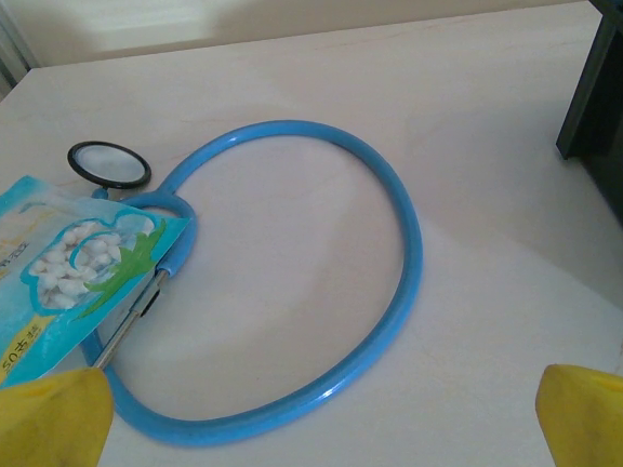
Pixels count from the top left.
**Question:** how far away is the blue snack packet located at column 55, row 265 from the camera in this shot
**Answer:** Roughly 17.7 cm

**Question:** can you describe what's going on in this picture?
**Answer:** a blue stethoscope is lying in a loop on a pale tabletop, with a shiny packet resting over part of it on the left. two yellow gripper fingers poke in at the bottom corners, and part of a black object shows at the right edge.

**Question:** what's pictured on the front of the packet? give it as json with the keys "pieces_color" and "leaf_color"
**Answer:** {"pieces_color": "white", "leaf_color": "green"}

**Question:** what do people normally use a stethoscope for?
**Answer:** listening to the heart and lungs

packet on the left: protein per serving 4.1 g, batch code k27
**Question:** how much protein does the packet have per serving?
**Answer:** it has 4.1 g of protein per serving.

